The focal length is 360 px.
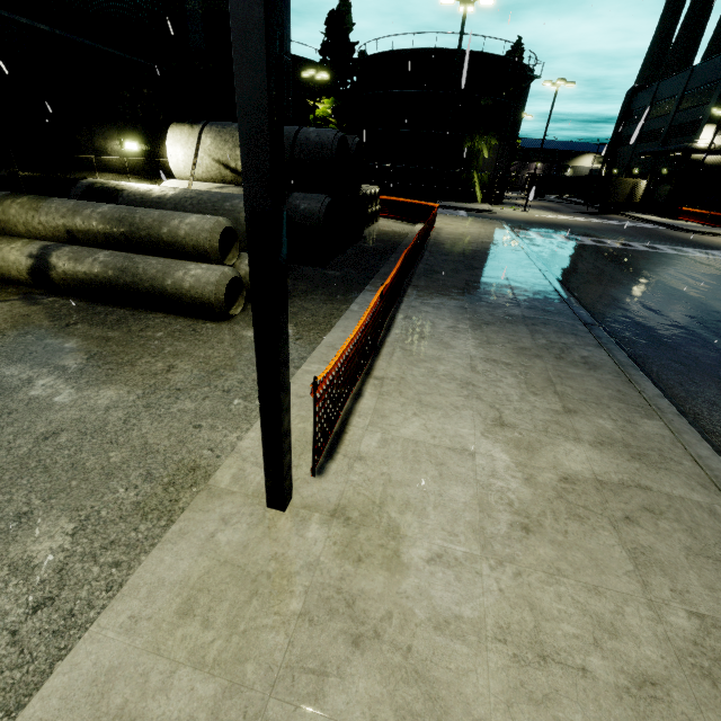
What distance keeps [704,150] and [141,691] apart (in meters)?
54.5

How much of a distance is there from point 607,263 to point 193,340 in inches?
672

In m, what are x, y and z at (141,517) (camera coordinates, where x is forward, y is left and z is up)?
(3.18, 1.93, -1.39)

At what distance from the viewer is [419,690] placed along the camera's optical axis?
7.06 feet

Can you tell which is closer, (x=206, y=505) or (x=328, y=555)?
(x=328, y=555)

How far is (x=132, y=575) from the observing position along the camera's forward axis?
2.61m

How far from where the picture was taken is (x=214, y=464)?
12.4 ft

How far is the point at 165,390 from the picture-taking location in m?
4.87

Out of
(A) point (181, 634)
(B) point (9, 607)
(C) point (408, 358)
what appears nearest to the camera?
(A) point (181, 634)

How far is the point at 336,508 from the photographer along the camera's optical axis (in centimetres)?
323

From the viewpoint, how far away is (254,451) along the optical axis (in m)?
3.79

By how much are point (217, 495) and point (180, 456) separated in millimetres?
864

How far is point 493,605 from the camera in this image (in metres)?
2.61

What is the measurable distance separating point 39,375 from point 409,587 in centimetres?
549

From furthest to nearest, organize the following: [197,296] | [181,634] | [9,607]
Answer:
[197,296] → [9,607] → [181,634]

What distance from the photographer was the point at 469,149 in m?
35.1

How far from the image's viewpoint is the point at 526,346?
665 centimetres

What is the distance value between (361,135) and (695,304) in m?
37.3

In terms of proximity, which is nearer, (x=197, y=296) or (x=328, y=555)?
(x=328, y=555)

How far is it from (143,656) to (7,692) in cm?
77

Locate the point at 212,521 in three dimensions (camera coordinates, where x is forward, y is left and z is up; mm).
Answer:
(3037, 1248, -1352)

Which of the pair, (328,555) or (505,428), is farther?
(505,428)

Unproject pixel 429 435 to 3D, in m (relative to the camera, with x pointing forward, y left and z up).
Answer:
(4.22, -0.81, -0.88)
